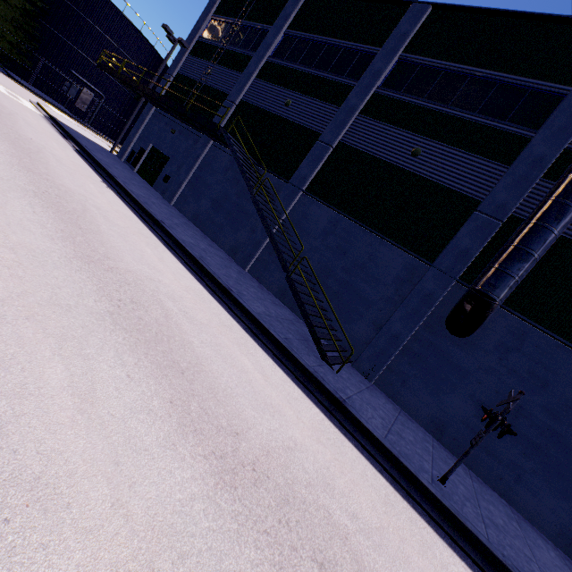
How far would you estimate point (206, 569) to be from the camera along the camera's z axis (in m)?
2.48

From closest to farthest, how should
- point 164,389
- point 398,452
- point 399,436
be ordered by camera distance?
point 164,389 < point 398,452 < point 399,436

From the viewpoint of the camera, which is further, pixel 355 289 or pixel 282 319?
pixel 355 289

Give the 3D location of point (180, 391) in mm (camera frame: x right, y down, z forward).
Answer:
(-1561, 1561, 4215)

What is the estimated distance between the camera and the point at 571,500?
812 centimetres

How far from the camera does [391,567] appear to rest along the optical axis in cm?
384

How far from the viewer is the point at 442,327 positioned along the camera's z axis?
10406 millimetres

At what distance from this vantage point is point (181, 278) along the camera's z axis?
854cm

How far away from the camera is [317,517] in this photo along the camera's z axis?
12.5 feet

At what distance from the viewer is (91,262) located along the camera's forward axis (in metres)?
5.91

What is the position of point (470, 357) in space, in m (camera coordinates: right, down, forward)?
(6.36, 2.45, 9.85)

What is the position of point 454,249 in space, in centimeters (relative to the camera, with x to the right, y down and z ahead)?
(621, -133, 1055)

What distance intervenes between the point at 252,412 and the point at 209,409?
0.91 m

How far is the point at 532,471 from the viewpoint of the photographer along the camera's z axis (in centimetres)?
860

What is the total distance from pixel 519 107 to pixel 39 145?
18842 millimetres

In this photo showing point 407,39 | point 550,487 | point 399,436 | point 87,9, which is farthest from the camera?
point 87,9

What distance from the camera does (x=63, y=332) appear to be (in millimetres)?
3787

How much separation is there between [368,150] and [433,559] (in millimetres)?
13705

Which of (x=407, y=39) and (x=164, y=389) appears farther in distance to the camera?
(x=407, y=39)

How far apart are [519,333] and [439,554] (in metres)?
7.46

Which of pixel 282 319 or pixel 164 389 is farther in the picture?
pixel 282 319

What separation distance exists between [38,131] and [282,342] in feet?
51.7

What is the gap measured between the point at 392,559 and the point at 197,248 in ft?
36.5
